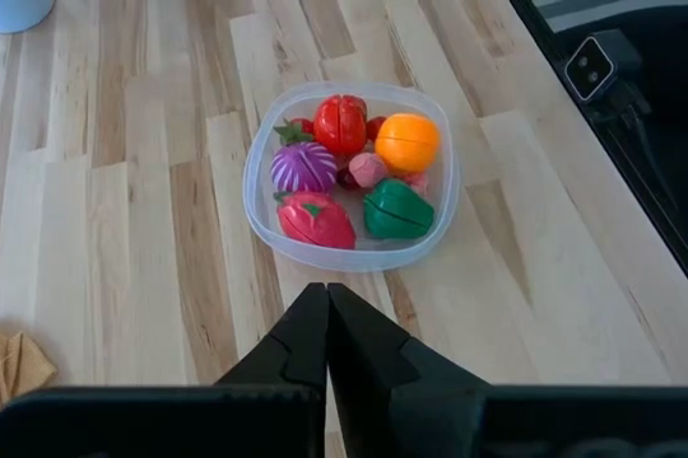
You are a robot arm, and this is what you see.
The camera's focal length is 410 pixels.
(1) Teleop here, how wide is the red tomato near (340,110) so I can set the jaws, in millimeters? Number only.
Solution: 43
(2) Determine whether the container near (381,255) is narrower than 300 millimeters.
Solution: yep
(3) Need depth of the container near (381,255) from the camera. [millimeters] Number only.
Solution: 334
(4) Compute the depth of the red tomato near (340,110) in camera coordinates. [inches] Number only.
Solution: 14.0
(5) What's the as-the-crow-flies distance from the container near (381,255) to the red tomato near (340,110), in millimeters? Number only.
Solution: 129
